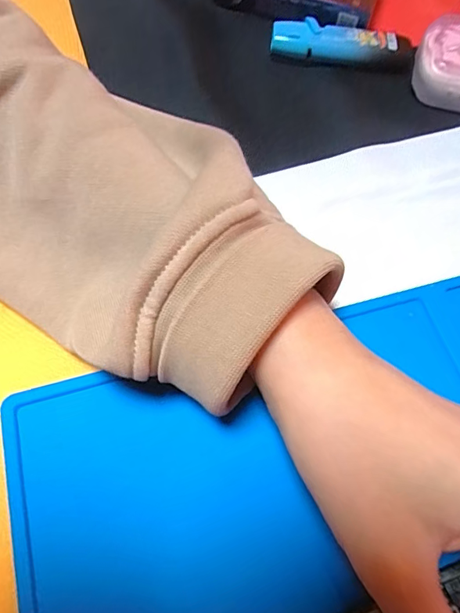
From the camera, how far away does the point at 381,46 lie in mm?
267

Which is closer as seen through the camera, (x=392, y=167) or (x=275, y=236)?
(x=275, y=236)

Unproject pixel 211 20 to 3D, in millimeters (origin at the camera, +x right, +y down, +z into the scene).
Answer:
(-12, -186, 296)

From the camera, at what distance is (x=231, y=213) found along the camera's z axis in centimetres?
14.9

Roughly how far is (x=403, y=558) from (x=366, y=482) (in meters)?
0.021

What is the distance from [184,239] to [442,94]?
201 mm

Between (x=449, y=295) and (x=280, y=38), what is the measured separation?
6.95 inches

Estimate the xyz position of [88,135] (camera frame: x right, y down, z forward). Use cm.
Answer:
(-5.3, -6.4, 17.1)

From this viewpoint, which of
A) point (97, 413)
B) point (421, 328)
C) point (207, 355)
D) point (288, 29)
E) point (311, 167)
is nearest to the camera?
point (207, 355)

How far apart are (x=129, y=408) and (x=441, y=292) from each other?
150 mm

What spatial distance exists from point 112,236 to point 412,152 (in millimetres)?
173

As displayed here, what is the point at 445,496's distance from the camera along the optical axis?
0.129 m

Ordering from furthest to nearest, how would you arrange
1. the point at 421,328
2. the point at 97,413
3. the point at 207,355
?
the point at 421,328
the point at 97,413
the point at 207,355

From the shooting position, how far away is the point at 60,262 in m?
0.188

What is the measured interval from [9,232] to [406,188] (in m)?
0.195

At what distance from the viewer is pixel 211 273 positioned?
14.6cm

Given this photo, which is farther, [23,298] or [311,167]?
[311,167]

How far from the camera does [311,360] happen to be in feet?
0.485

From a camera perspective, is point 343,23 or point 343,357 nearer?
point 343,357

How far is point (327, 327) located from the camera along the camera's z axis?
0.509 feet

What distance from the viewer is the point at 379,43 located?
0.876 ft

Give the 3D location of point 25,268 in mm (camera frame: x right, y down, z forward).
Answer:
(-86, -16, 191)

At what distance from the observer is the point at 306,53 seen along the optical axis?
0.268m
